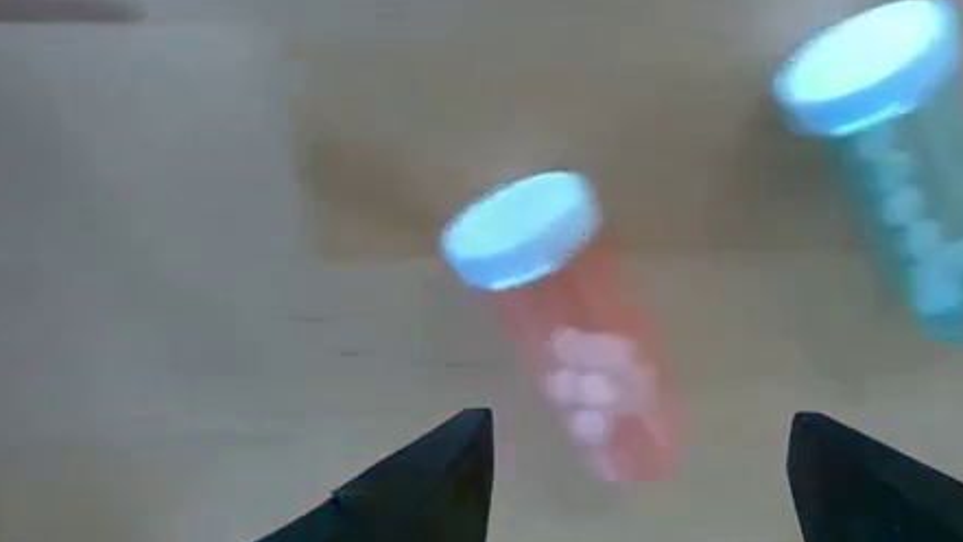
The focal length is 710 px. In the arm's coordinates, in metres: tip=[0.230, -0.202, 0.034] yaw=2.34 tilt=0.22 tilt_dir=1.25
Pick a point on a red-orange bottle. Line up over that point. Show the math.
Red-orange bottle: pixel (568, 348)
Spot straight below the gripper: (612, 284)
Error right in the image ≈ -0.010 m
Error up in the image ≈ -0.015 m
Image right, in the arm's axes = (cos(yaw), sin(yaw)) = (cos(2.34), sin(2.34)) = (-0.696, 0.718)
Image up, in the arm's axes = (-sin(yaw), cos(yaw)) = (-0.718, -0.696)
Move = error right × image right + error up × image up = -0.010 × (-0.696, 0.718) + (-0.015) × (-0.718, -0.696) = (0.018, 0.003) m
Goal = tip + move = (0.230, -0.202) + (0.018, 0.003) = (0.248, -0.199) m
Distance to move = √(0.018² + 0.003²) = 0.018 m
Already lined up (within 0.02 m)? 0.018 < 0.02, so yes
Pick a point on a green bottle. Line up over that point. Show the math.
Green bottle: pixel (916, 171)
Spot straight below the gripper: (612, 284)
Error right in the image ≈ 0.059 m
Error up in the image ≈ 0.026 m
Image right, in the arm's axes = (cos(yaw), sin(yaw)) = (cos(2.34), sin(2.34)) = (-0.696, 0.718)
Image up, in the arm's axes = (-sin(yaw), cos(yaw)) = (-0.718, -0.696)
Move = error right × image right + error up × image up = 0.059 × (-0.696, 0.718) + 0.026 × (-0.718, -0.696) = (-0.060, 0.024) m
Goal = tip + move = (0.230, -0.202) + (-0.060, 0.024) = (0.170, -0.178) m
Distance to move = √((-0.060)² + 0.024²) = 0.065 m
Already lined up (within 0.02 m)? 0.065 ≥ 0.02, so no
